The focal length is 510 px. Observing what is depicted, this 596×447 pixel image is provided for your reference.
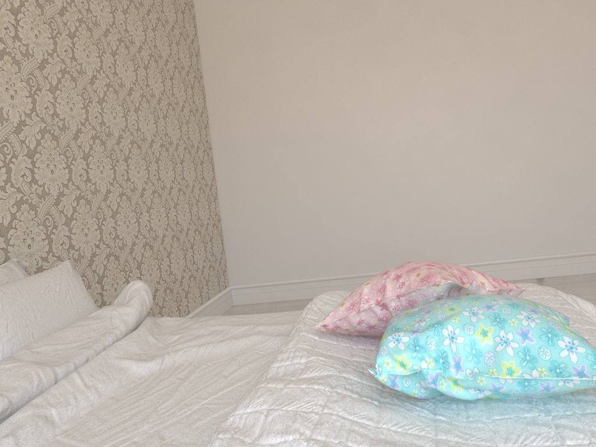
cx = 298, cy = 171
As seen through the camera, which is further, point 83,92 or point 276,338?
point 83,92

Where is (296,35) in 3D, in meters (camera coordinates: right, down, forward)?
(-0.01, -1.07, 4.02)

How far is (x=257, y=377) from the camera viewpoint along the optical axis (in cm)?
111

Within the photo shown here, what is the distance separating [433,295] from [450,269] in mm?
135

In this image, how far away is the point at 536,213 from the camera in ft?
12.1

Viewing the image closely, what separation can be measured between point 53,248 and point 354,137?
2403 mm

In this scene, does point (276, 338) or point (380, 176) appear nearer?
point (276, 338)

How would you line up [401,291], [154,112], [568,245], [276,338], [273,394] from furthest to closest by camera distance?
[568,245], [154,112], [276,338], [401,291], [273,394]

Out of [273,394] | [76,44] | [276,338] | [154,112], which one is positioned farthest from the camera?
[154,112]

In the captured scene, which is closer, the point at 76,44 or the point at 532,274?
the point at 76,44

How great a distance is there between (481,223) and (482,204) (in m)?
0.14

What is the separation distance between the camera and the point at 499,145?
12.3 ft

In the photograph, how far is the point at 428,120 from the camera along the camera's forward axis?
12.6ft

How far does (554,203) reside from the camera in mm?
3678

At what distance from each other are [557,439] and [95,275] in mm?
2107

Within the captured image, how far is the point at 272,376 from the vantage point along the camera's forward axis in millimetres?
983

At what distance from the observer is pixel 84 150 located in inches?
94.6

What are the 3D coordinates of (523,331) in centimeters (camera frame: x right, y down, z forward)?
(35, 25, 80)

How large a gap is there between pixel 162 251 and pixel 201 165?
3.22ft

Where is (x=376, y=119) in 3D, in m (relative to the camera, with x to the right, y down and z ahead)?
(0.60, -0.40, 3.91)

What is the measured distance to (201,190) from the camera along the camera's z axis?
3.80 meters

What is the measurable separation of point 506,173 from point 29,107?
3103mm

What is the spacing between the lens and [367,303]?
1.13 metres
